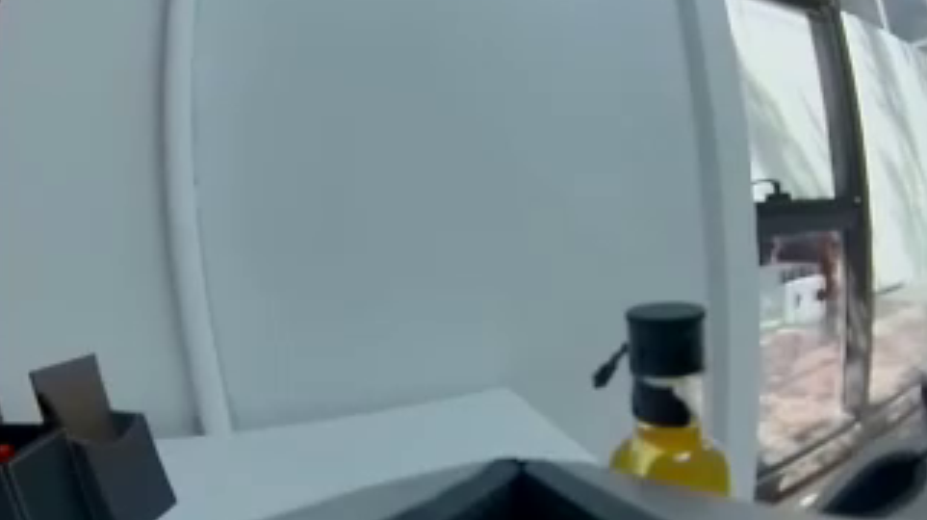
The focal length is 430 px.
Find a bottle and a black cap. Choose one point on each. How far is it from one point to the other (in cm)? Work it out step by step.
Bottle: at (671, 452), depth ≈ 15.9 cm
Black cap: at (671, 327), depth ≈ 15.6 cm
Difference in the image plane ≈ 5.2 cm
Depth difference = 15.9 − 15.6 = 0.3 cm
Straight-line distance = √(difference in the image plane² + depth difference²) = √(5.2² + 0.3²) = 5.2 cm
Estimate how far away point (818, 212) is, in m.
1.183
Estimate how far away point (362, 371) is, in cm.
59.6
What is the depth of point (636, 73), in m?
0.717
